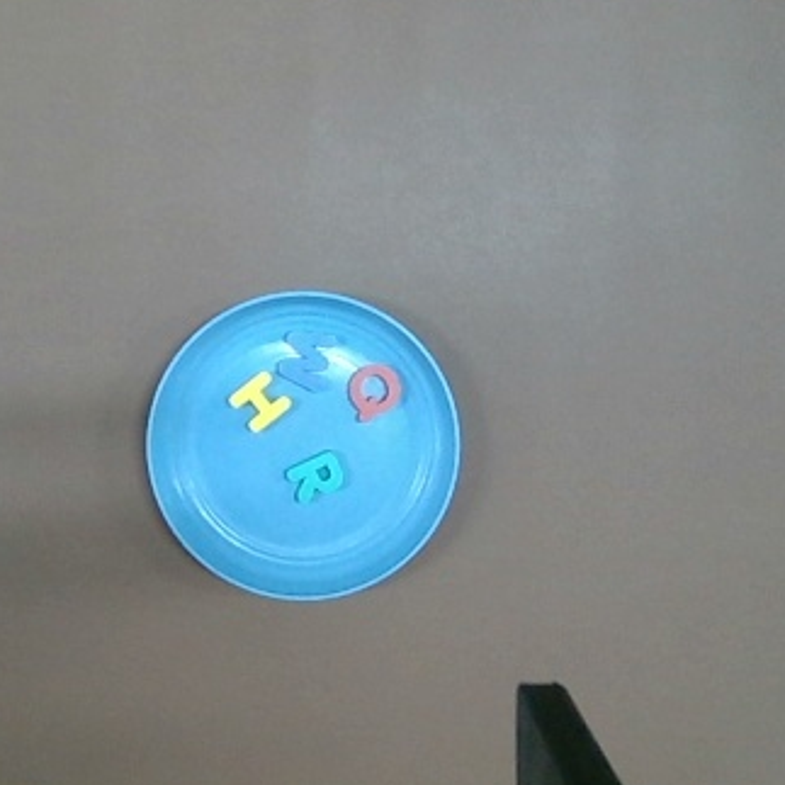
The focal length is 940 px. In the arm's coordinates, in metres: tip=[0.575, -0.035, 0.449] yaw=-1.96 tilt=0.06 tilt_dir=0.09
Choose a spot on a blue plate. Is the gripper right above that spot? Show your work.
Blue plate: pixel (302, 424)
Going straight down, the gripper lands at: (300, 403)
Gap right in the image ≈ 0.001 m
Gap up in the image ≈ -0.014 m
Image right, in the arm's axes = (cos(yaw), sin(yaw)) = (cos(-1.96), sin(-1.96)) = (-0.379, -0.925)
Image up, in the arm's axes = (-sin(yaw), cos(yaw)) = (0.925, -0.379)
Move = gap right · image right + gap up · image up = 0.001 · (-0.379, -0.925) + (-0.014) · (0.925, -0.379) = (-0.013, 0.004) m
Target = tip + move = (0.575, -0.035) + (-0.013, 0.004) = (0.562, -0.031) m
Distance to move = √((-0.013)² + 0.004²) = 0.014 m
Lined up (within 0.02 m)? 0.014 < 0.02, so yes
